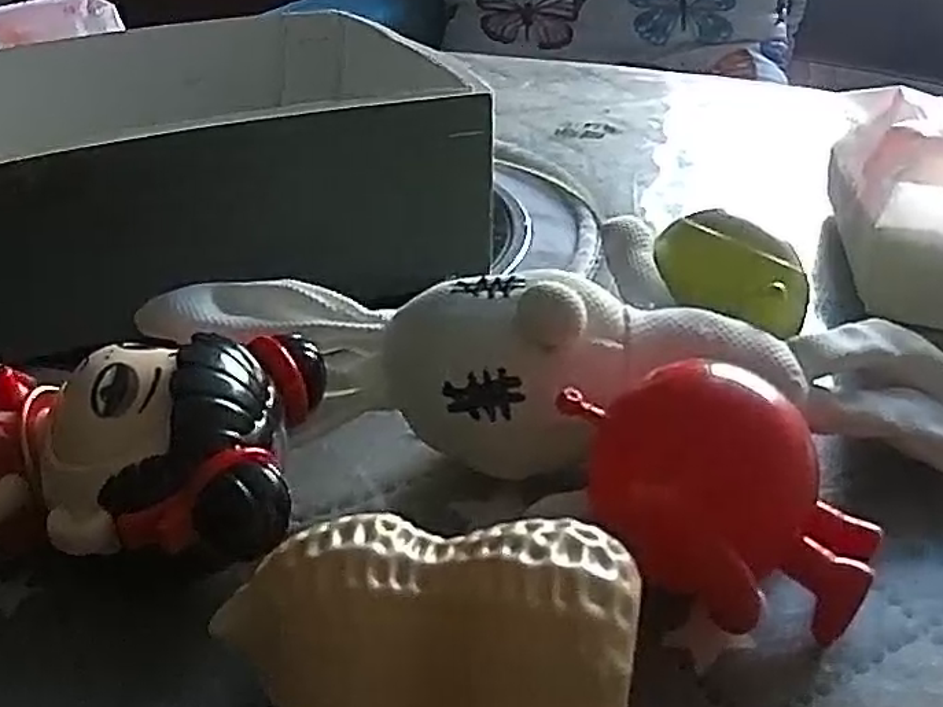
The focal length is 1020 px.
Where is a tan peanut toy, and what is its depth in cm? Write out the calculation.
Location: (450, 640)
Endpoints: (225, 642), (635, 657)
Apparent span = sqrt((635 - 225)^2 + (657 - 642)^2) = 410 px
Actual span ≈ 7.1 cm
Distance from the camera = focal length * actual span / apparent span = 1020 * 7.1 / 410 = 17.7 cm
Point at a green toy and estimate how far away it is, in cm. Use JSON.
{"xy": [739, 262], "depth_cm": 25.7}
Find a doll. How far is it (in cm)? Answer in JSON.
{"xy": [121, 448], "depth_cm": 19.4}
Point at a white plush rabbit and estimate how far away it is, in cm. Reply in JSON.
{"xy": [505, 365], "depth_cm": 22.8}
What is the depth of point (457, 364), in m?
0.232
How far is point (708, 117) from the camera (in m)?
0.538
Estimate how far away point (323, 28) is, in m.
0.459
